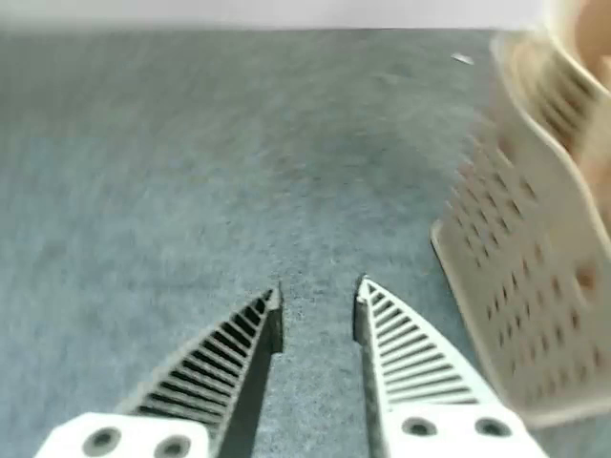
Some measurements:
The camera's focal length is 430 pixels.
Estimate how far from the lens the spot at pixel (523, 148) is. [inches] Around 7.3 in
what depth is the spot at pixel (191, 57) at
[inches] Around 17.0 in
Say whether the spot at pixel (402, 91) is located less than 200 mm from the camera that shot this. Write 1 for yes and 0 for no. 0
